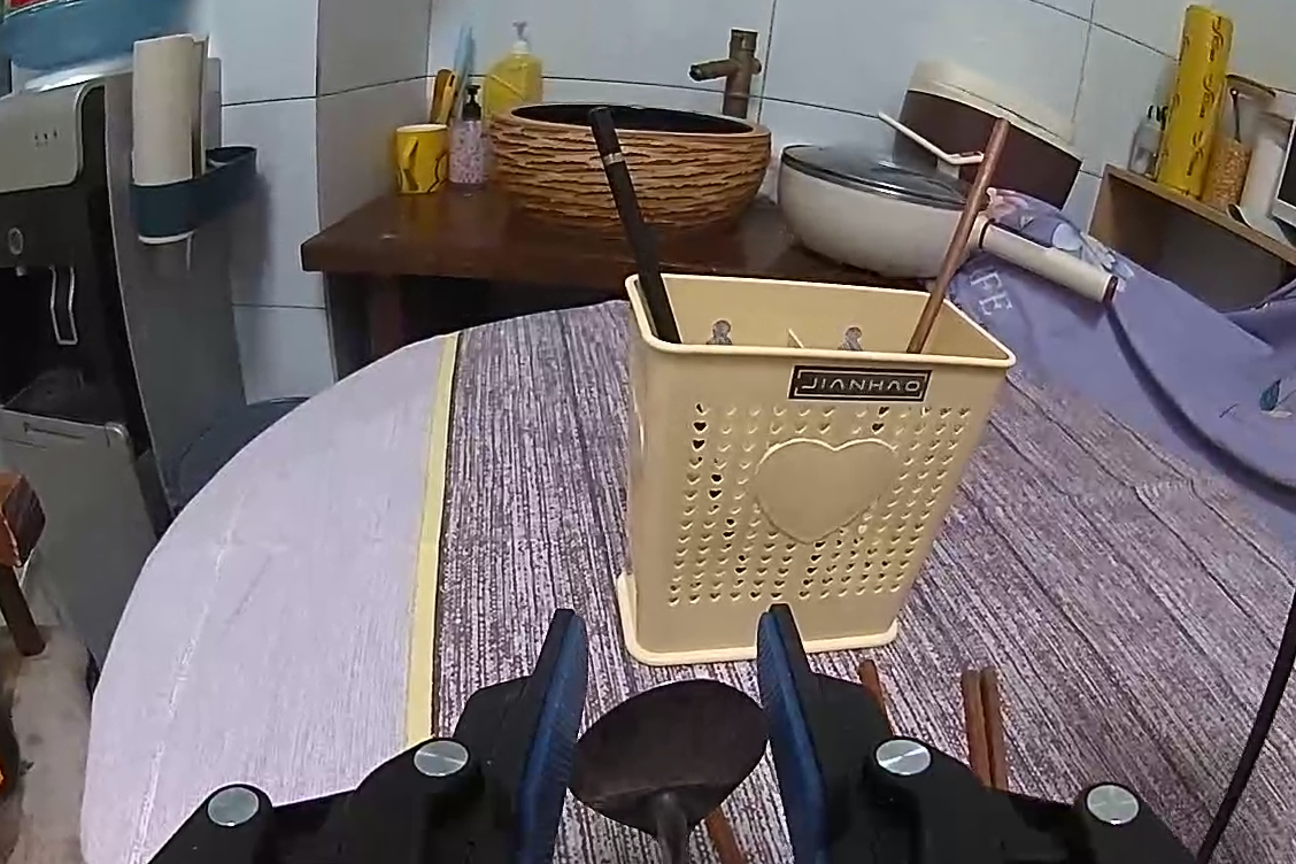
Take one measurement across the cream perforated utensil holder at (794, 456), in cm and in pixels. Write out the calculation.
Physical size ≈ 16.4 cm
Opposite edges: (809, 649), (820, 285)
Size in the image = √((820 − 809)² + (649 − 285)²) = 364 px
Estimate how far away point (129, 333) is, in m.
0.640
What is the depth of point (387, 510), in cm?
36.5
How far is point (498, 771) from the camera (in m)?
0.080
